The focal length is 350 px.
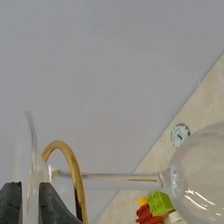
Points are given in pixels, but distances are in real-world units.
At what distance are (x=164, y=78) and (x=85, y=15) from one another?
16.9 centimetres

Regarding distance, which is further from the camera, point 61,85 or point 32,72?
point 61,85

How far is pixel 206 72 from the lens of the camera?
0.54 meters

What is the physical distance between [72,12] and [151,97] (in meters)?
0.20

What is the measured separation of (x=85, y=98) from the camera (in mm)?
497

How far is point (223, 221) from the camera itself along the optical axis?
0.617 feet

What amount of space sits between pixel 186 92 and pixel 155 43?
12.1cm

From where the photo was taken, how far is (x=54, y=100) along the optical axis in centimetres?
47.9

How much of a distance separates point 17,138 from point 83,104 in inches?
4.29

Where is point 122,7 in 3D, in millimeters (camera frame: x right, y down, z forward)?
(9, -115, 411)

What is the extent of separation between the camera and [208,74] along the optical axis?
543mm

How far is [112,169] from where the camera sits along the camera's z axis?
659mm

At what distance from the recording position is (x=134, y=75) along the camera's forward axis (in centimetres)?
49.9

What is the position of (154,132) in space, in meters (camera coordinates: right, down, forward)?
(0.067, 0.035, 0.612)

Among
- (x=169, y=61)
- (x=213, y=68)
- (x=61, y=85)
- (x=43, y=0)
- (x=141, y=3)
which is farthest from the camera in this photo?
(x=213, y=68)

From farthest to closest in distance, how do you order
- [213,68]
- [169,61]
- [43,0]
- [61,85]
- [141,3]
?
[213,68] → [169,61] → [61,85] → [141,3] → [43,0]

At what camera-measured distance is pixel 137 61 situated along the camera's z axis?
0.48 meters

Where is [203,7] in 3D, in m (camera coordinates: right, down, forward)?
(0.103, -0.121, 0.454)

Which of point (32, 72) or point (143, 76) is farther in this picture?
point (143, 76)

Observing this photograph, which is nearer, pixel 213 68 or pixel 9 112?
pixel 9 112

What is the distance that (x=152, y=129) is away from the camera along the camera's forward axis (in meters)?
0.61

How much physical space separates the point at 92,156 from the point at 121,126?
80 millimetres

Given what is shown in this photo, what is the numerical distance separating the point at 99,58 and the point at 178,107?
18.8 centimetres
